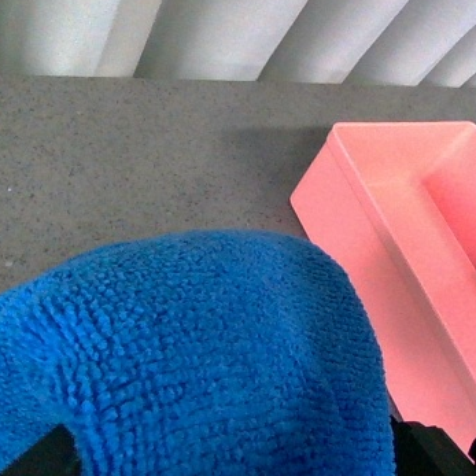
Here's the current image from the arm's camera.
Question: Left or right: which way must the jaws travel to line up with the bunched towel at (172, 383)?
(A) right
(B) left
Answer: B

